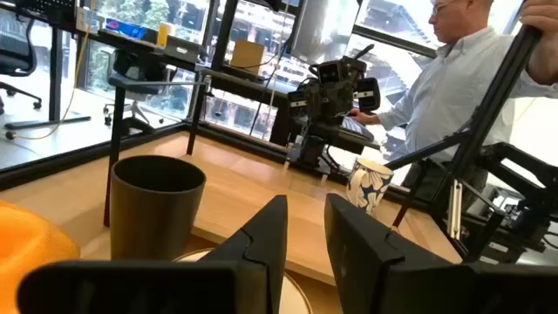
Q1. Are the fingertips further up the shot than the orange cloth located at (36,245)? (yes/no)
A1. Yes.

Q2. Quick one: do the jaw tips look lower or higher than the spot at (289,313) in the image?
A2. Higher.

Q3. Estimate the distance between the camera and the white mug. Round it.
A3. Approx. 36 cm.

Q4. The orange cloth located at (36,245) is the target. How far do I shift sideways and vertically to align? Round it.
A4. Left: 21 cm, then down: 9 cm.

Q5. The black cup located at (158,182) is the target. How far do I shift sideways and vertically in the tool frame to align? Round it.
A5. Left: 13 cm, then down: 6 cm.

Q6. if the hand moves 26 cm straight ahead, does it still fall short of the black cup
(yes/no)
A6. No.

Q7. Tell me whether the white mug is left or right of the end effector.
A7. Right.

